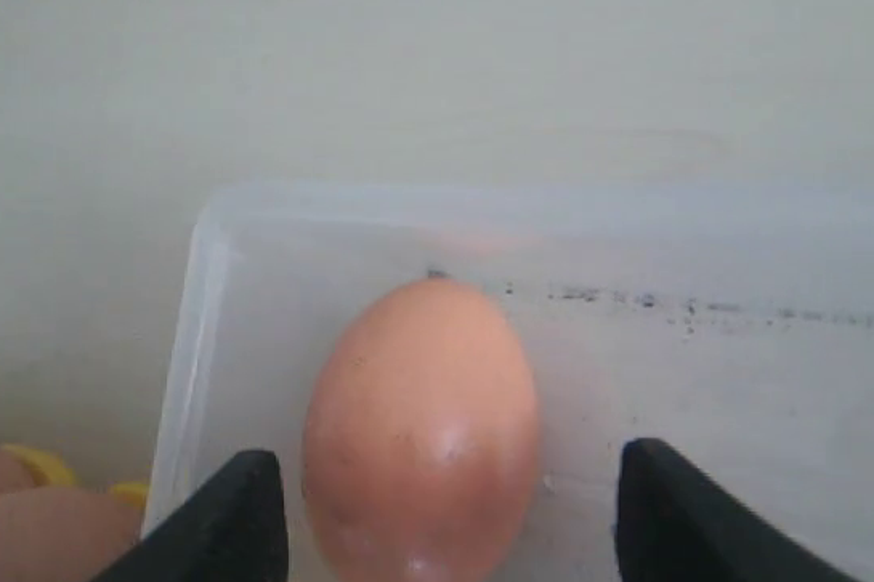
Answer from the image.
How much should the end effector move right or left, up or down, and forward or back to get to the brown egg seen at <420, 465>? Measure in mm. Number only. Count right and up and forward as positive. [-4, +0, +10]
